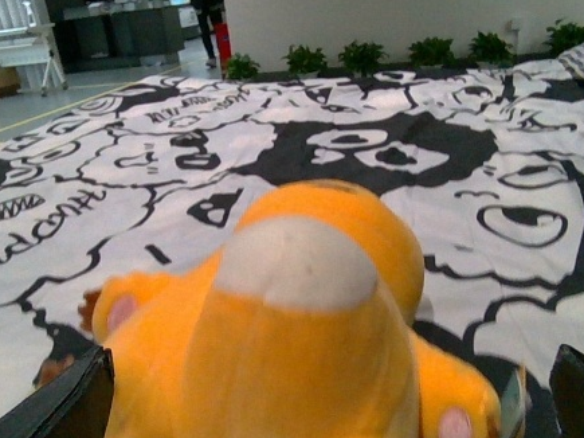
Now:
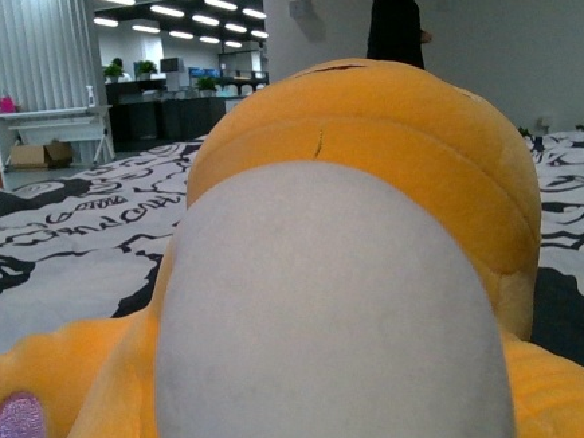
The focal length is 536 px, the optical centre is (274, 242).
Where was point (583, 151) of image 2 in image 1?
[558, 105]
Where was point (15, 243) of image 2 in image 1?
out of view
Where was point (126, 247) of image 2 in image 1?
[27, 303]
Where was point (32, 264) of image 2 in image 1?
out of view
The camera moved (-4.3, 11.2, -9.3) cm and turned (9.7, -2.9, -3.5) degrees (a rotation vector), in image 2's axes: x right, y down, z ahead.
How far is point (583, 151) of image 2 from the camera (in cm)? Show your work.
In image 1: (558, 105)
Lens distortion: small
Without the rotation = (558, 105) rotated by (-9.7, 2.9, 3.5) degrees = (591, 214)
Shift in y = 214 - 151 = 63 px
Pixels from centre = 214 - 242 = -28 px
Depth = (focal length * move down - pixels from centre * move ahead) / shift = (536 * 11.2 - (-28) * (-9.3)) / 63 = (6003.2 - 260.4) / 63 = 5742.8 / 63 = 91.2 cm
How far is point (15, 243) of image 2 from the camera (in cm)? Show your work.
In image 1: out of view, so can't triangulate
Estimated depth ≈ 57.3 cm
